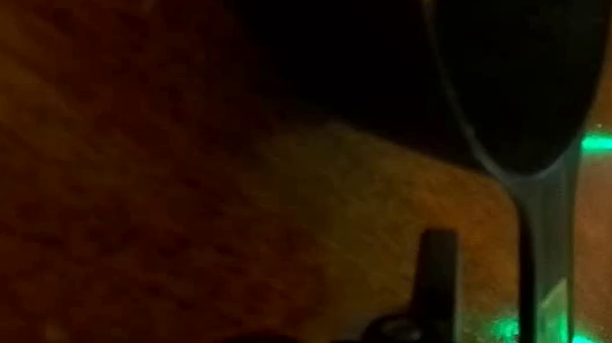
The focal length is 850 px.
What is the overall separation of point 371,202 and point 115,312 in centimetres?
6.1

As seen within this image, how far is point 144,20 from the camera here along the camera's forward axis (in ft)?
0.397

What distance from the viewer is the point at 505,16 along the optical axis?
6.49 inches

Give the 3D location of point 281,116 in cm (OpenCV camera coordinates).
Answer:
(-0.4, -0.9, 14.4)

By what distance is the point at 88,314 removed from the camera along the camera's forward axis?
117 millimetres

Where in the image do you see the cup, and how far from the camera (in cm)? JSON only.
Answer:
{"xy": [521, 28], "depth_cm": 16.3}

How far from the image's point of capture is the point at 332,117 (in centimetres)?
15.5

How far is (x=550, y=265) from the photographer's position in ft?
0.475

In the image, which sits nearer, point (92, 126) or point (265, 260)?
point (92, 126)

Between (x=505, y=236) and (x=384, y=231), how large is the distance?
5.9 centimetres

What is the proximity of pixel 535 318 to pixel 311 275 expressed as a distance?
0.041m

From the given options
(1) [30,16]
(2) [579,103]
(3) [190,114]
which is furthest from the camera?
(2) [579,103]

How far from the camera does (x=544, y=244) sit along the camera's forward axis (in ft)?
0.466

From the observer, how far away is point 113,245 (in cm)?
12.0

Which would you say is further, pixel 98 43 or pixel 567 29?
pixel 567 29

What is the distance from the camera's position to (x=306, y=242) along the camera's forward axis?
0.498 ft

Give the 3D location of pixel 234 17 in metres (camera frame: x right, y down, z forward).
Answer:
(-0.010, -0.024, 0.134)

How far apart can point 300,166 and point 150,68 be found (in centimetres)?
3.5
